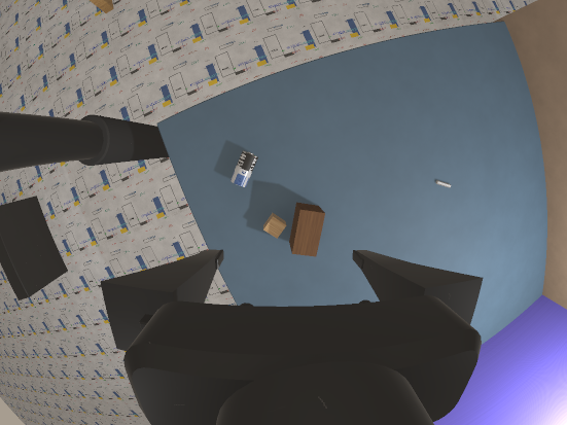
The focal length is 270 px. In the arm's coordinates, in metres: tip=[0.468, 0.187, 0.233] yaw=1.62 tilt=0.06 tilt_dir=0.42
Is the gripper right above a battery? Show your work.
Battery: pixel (244, 169)
Spot straight below the gripper: (275, 188)
Error right in the image ≈ -0.047 m
Error up in the image ≈ 0.032 m
Image right, in the arm's axes = (cos(yaw), sin(yaw)) = (cos(1.62), sin(1.62)) = (-0.049, 0.999)
Image up, in the arm's axes = (-sin(yaw), cos(yaw)) = (-0.999, -0.049)
Move = error right × image right + error up × image up = -0.047 × (-0.049, 0.999) + 0.032 × (-0.999, -0.049) = (-0.030, -0.049) m
Target = tip + move = (0.468, 0.187) + (-0.030, -0.049) = (0.438, 0.138) m
Length of the move = √((-0.030)² + (-0.049)²) = 0.057 m
Lined up (within 0.02 m)? 0.057 ≥ 0.02, so no
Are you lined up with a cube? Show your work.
Cube: pixel (275, 225)
Spot straight below the gripper: (275, 188)
Error right in the image ≈ -0.001 m
Error up in the image ≈ -0.054 m
Image right, in the arm's axes = (cos(yaw), sin(yaw)) = (cos(1.62), sin(1.62)) = (-0.049, 0.999)
Image up, in the arm's axes = (-sin(yaw), cos(yaw)) = (-0.999, -0.049)
Move = error right × image right + error up × image up = -0.001 × (-0.049, 0.999) + (-0.054) × (-0.999, -0.049) = (0.054, 0.002) m
Target = tip + move = (0.468, 0.187) + (0.054, 0.002) = (0.522, 0.189) m
Length of the move = √(0.054² + 0.002²) = 0.054 m
Lined up (within 0.02 m)? 0.054 ≥ 0.02, so no
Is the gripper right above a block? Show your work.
Block: pixel (307, 229)
Spot straight below the gripper: (275, 188)
Error right in the image ≈ 0.044 m
Error up in the image ≈ -0.052 m
Image right, in the arm's axes = (cos(yaw), sin(yaw)) = (cos(1.62), sin(1.62)) = (-0.049, 0.999)
Image up, in the arm's axes = (-sin(yaw), cos(yaw)) = (-0.999, -0.049)
Move = error right × image right + error up × image up = 0.044 × (-0.049, 0.999) + (-0.052) × (-0.999, -0.049) = (0.050, 0.047) m
Target = tip + move = (0.468, 0.187) + (0.050, 0.047) = (0.518, 0.234) m
Length of the move = √(0.050² + 0.047²) = 0.069 m
Lined up (within 0.02 m)? 0.069 ≥ 0.02, so no
